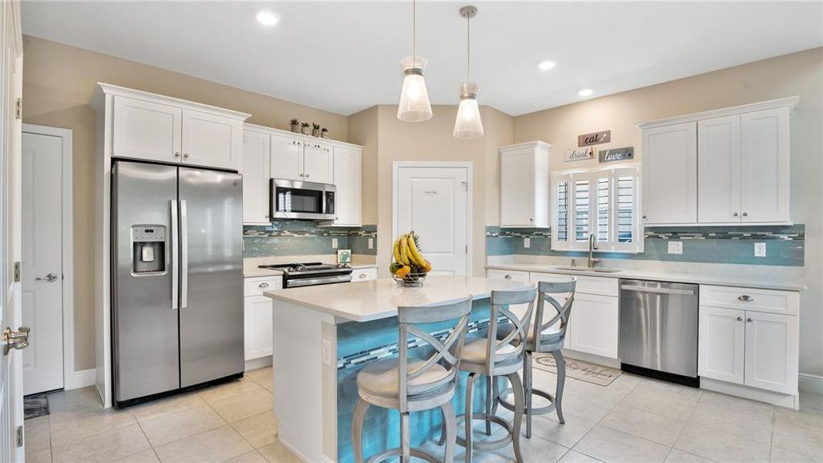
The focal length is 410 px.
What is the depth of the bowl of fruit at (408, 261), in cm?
267.4
